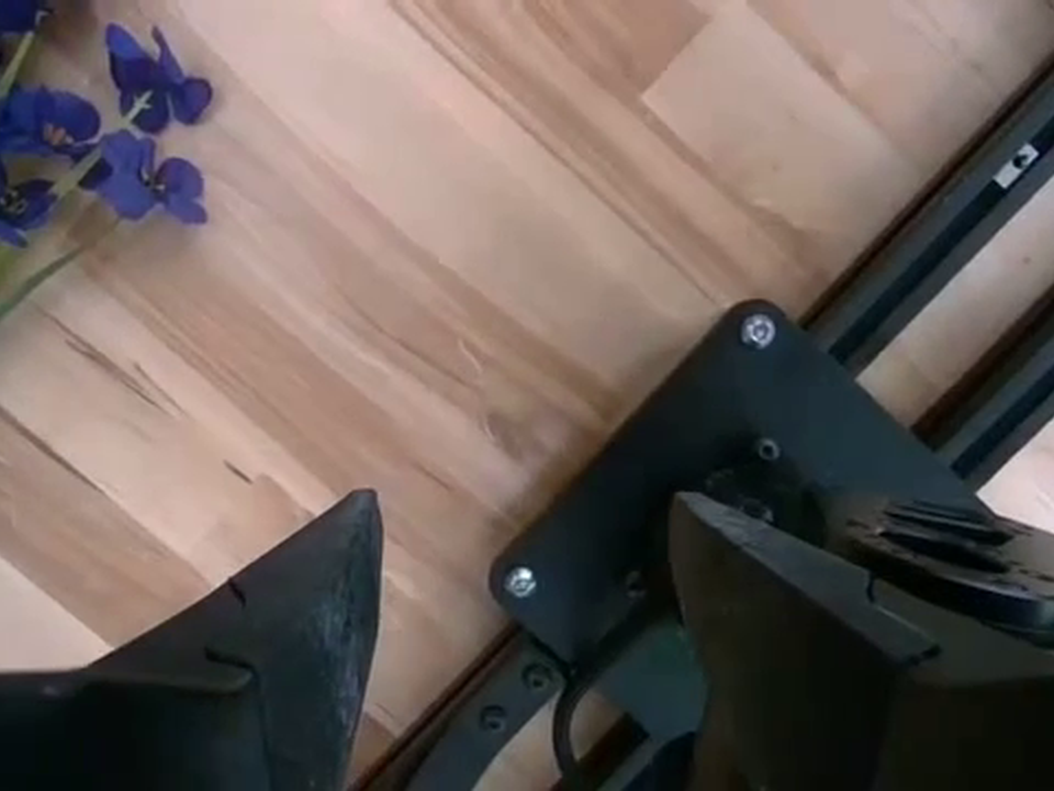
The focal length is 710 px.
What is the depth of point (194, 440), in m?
0.25
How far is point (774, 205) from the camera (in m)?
0.24
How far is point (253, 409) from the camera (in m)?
0.24
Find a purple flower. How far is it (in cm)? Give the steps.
Pixel: (152, 75)
Edges: (121, 104), (172, 55)
Apparent size = √((172 − 121)² + (104 − 55)²) = 71 px
Real size ≈ 2.3 cm
Depth = focal length × real size / apparent size = 710 × 2.3 / 71 = 23.0 cm
